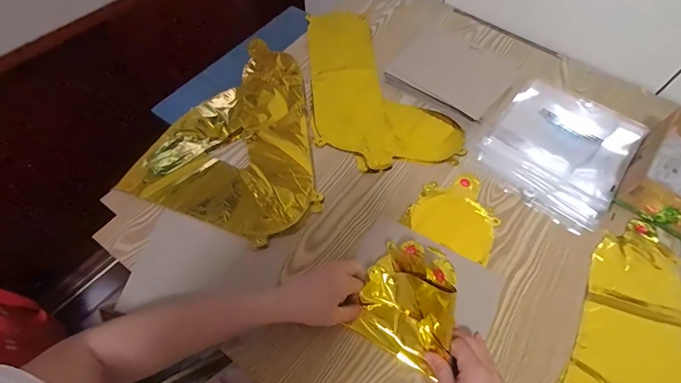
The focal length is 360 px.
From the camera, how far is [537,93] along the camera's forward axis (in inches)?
26.46

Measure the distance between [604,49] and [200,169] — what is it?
2.568 feet

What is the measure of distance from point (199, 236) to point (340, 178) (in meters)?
0.226

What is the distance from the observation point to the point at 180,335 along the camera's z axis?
387 millimetres

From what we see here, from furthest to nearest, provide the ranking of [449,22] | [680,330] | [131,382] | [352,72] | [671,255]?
[449,22] → [352,72] → [671,255] → [680,330] → [131,382]

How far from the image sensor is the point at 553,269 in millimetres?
510

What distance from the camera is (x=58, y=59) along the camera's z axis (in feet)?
2.616

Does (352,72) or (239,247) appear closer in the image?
(239,247)

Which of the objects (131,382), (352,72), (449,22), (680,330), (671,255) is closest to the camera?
(131,382)

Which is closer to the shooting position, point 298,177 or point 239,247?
point 239,247

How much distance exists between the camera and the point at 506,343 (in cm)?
45.7

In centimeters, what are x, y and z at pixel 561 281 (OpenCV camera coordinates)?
(30.6, 12.4, 50.2)

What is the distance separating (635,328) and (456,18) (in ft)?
2.144

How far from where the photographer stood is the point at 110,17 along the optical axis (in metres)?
0.823

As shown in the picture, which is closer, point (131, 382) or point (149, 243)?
point (131, 382)

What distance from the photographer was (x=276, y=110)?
62.5 centimetres

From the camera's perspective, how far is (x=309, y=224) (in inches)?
20.96

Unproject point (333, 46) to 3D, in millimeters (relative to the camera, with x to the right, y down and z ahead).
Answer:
(-14, -289, 722)

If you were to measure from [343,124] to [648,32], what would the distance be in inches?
22.54

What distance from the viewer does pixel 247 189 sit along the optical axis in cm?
55.3

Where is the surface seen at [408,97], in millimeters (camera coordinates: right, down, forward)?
(126, -173, 668)

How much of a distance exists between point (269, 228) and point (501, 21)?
670mm

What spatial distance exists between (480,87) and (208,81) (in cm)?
51.0
